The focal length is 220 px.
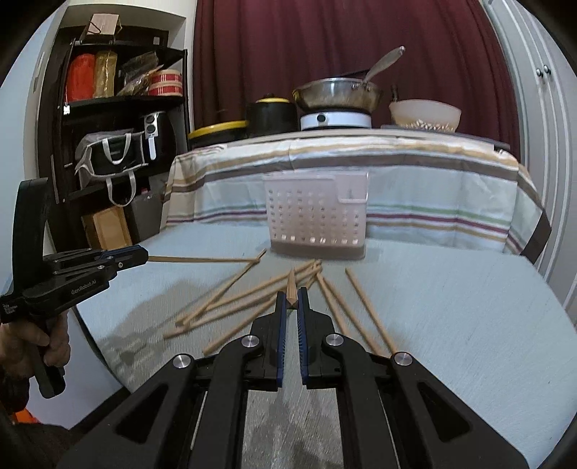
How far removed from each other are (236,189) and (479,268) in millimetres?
691

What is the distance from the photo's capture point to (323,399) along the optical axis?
15.3 centimetres

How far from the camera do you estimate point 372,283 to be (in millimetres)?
303

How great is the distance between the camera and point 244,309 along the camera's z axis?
0.906ft

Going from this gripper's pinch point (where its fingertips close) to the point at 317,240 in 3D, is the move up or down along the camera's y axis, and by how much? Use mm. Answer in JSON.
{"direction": "up", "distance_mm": 42}

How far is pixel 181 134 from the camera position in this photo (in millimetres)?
1041

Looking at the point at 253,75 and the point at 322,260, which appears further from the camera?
the point at 253,75

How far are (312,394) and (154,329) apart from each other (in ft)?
0.706

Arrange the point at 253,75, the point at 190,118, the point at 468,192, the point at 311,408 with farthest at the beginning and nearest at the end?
the point at 190,118, the point at 253,75, the point at 468,192, the point at 311,408

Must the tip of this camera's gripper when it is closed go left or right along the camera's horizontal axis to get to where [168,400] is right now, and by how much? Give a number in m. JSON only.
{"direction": "left", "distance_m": 0.034}

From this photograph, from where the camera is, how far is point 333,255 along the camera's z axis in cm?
38.6

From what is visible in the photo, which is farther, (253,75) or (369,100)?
(253,75)

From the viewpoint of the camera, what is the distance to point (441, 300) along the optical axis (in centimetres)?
24.1

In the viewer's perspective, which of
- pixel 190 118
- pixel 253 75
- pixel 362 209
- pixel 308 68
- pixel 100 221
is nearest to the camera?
pixel 362 209

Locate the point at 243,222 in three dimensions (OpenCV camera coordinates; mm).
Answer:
(-154, -70, 724)

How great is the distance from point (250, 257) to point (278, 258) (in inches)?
2.16

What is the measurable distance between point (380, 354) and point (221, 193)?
0.687 metres

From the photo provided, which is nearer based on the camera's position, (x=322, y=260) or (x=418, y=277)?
(x=418, y=277)

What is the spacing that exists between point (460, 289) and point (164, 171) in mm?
1263

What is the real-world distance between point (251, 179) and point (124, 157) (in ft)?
2.067

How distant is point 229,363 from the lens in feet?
0.201

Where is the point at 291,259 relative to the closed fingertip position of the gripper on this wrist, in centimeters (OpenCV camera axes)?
(0.1, -0.9, 26.6)

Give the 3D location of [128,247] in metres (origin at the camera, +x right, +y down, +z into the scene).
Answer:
(-0.182, 0.004, 0.200)

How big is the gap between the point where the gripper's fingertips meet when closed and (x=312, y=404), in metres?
0.102

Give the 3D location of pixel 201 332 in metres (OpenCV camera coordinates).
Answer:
(-0.108, 0.107, 0.237)

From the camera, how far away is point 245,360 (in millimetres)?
66

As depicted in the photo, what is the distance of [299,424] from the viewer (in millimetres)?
132
